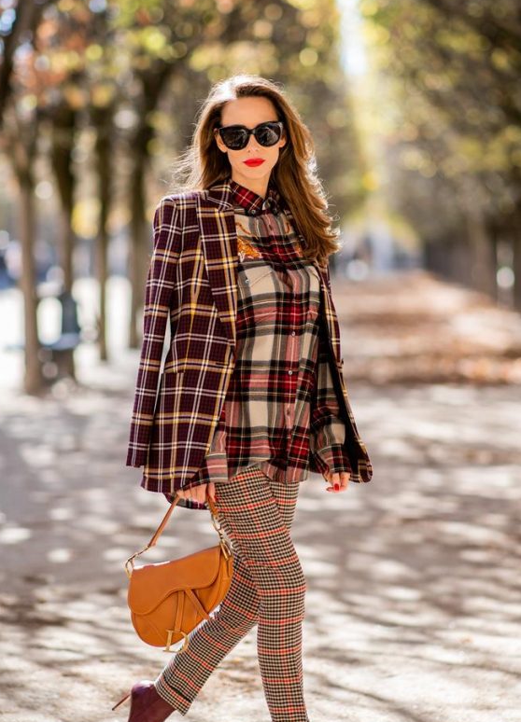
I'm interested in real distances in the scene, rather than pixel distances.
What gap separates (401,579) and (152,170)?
919 inches

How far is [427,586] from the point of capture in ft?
23.6

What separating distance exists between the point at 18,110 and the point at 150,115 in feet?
17.4

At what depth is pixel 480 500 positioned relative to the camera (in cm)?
982

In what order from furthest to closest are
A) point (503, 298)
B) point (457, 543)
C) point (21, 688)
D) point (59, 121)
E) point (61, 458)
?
point (503, 298) > point (59, 121) > point (61, 458) > point (457, 543) > point (21, 688)

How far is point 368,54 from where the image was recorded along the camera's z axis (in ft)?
130

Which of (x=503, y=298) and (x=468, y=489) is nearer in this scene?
(x=468, y=489)

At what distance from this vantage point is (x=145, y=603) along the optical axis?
4052 millimetres

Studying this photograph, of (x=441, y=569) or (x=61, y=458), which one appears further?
(x=61, y=458)

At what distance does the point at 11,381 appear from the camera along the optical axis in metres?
20.5

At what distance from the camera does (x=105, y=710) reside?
16.7 feet

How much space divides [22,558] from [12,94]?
382 inches

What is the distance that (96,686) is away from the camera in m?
5.38

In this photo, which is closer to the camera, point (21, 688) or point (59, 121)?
point (21, 688)

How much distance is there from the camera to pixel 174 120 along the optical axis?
1084 inches

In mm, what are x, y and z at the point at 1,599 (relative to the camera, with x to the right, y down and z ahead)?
(-1258, 1158, 6880)

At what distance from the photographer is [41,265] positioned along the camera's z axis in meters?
57.4

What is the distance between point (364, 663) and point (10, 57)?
957 centimetres

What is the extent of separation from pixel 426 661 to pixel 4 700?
170 centimetres

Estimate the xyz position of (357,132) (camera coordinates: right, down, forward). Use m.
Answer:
(3.88, -9.17, 57.33)

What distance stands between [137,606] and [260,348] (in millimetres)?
832

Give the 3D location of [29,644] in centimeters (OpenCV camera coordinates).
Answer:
(-98, 120, 600)

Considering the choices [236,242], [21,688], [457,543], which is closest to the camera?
[236,242]
